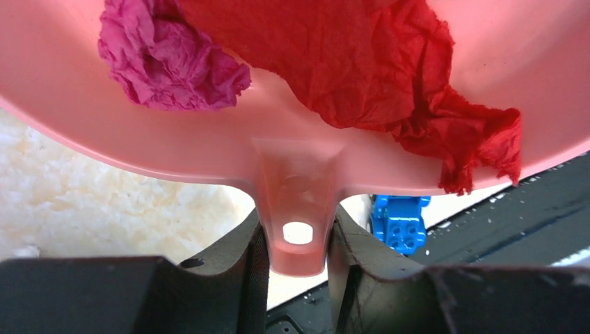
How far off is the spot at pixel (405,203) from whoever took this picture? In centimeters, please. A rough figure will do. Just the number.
31
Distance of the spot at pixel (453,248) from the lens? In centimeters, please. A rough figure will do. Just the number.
35
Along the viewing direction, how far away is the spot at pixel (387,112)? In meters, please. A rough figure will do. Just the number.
0.08
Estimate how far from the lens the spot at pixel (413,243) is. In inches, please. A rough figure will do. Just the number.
12
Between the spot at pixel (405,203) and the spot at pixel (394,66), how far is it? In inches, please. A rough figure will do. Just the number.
10
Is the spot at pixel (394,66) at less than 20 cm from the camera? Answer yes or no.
Yes.
